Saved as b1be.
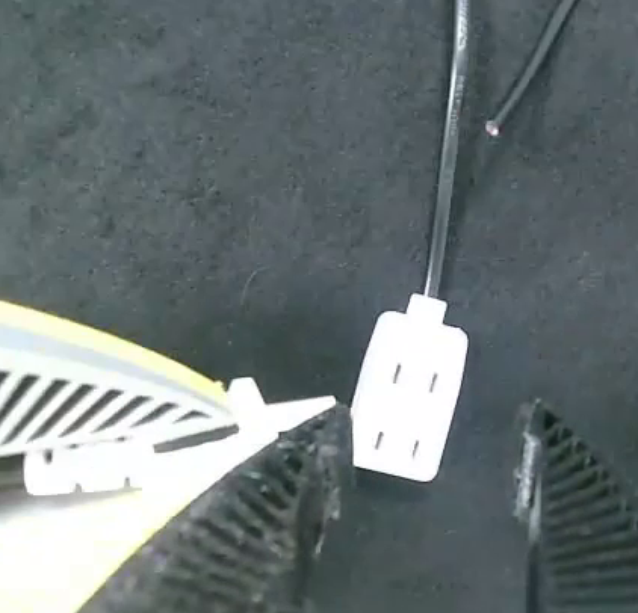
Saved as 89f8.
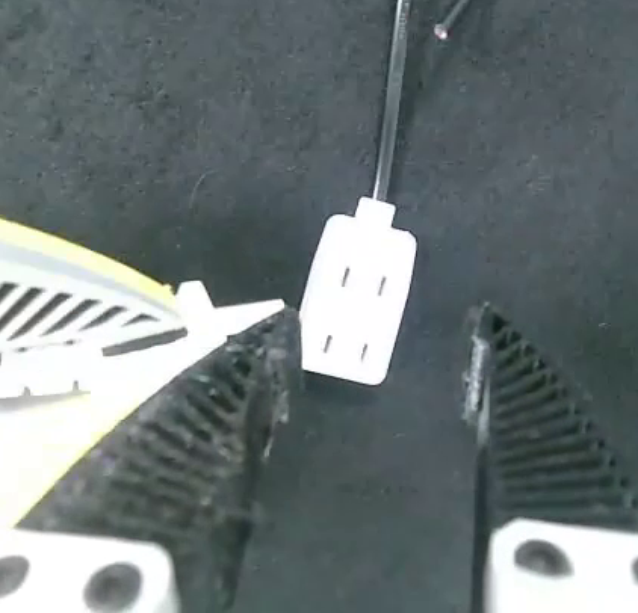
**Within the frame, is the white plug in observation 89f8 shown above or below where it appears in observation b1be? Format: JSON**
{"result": "above"}

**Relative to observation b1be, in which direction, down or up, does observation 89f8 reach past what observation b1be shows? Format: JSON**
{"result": "down"}

